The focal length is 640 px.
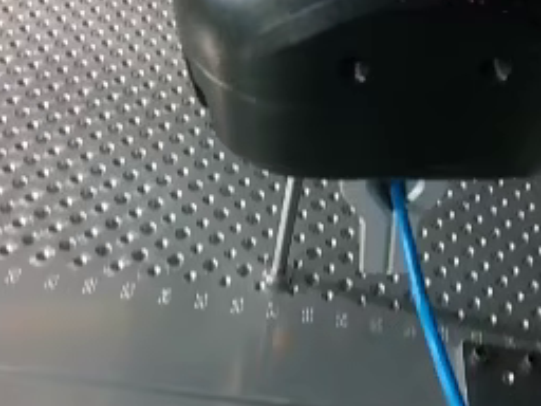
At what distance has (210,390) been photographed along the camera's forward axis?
0.325 m

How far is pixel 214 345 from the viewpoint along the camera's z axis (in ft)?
1.126

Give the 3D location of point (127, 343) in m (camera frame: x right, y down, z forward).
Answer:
(-0.073, 0.073, 0.339)

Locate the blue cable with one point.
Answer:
[427,326]

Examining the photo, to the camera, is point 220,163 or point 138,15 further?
point 138,15

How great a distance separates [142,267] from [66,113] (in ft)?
0.460

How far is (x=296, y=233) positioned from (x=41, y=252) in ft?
0.479

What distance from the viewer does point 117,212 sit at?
39.8cm

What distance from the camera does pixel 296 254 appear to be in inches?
15.33

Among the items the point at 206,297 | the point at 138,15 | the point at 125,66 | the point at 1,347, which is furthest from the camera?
the point at 138,15

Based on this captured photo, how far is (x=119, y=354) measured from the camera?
0.335m

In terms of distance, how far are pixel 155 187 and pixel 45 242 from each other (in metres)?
0.073

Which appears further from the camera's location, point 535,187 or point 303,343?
point 535,187

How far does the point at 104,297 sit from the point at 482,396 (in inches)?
8.29

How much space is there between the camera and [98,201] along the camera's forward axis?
402 mm

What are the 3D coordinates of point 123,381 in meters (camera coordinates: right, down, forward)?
(-0.072, 0.089, 0.325)

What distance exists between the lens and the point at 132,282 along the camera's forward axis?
14.38 inches

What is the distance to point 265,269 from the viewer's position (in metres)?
0.378
